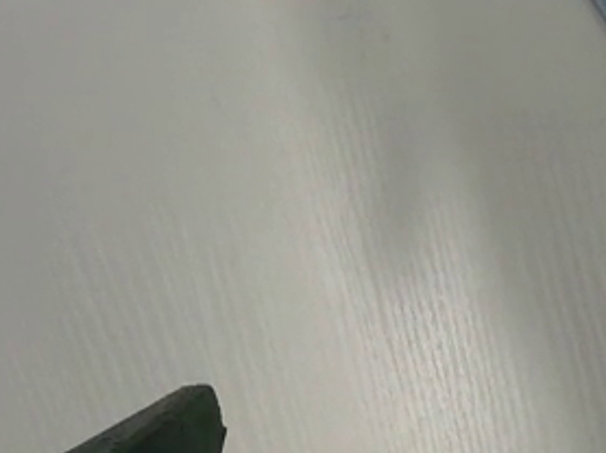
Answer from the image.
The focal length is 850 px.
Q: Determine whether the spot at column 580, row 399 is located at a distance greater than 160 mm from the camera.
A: Yes.
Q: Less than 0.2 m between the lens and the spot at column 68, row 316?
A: No.
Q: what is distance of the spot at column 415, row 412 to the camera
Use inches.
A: 11.7 in, roughly.
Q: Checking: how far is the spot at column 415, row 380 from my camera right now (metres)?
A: Close to 0.295 m.
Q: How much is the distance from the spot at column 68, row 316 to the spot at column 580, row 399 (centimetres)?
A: They're about 18.3 cm apart.
